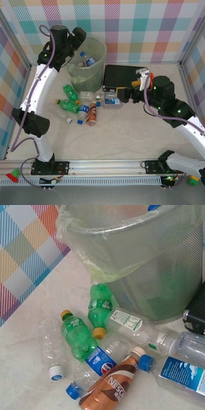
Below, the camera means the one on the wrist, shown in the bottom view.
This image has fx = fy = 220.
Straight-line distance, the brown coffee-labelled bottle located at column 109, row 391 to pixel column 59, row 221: 32cm.
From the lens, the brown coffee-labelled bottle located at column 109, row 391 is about 41cm away.
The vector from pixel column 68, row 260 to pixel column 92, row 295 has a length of 31cm.
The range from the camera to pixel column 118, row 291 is 46cm.
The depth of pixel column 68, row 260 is 84cm.
